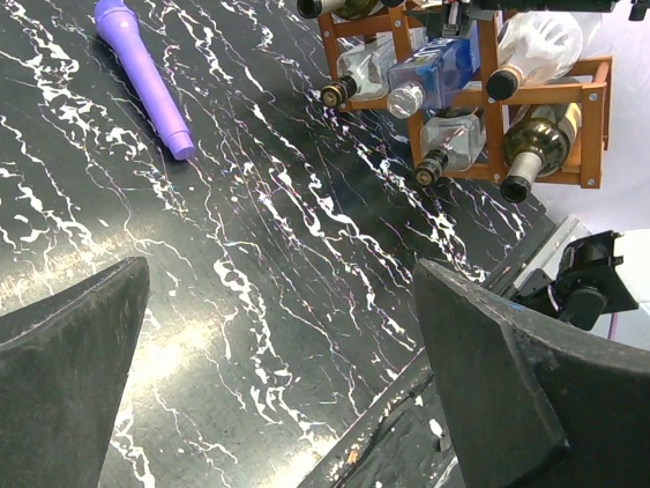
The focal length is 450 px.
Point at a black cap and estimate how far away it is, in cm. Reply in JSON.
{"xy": [503, 83], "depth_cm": 44.5}
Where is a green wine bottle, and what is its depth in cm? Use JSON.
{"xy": [539, 140], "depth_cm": 51.4}
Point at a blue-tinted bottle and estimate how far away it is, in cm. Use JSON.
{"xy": [426, 82], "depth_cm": 49.7}
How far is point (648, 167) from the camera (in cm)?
68.5
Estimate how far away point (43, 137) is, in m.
0.456
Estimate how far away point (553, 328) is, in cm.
8.8
